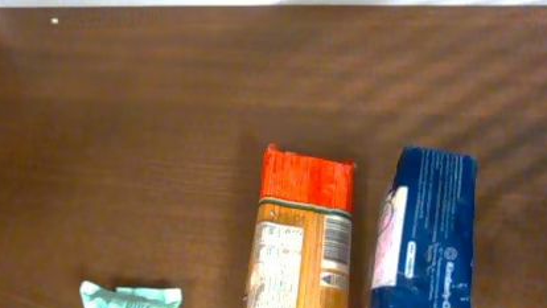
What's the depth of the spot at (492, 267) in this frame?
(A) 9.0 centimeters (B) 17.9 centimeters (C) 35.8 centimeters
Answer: C
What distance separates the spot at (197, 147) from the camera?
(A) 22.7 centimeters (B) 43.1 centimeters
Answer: B
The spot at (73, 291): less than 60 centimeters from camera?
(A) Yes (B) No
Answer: A
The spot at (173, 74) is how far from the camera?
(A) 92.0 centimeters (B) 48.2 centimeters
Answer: B
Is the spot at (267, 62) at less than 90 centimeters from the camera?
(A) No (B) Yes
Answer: B
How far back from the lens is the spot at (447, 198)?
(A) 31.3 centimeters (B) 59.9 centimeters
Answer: A
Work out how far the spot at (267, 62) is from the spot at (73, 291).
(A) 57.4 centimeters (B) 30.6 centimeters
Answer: B
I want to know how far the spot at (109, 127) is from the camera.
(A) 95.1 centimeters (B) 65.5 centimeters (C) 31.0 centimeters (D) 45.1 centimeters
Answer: D
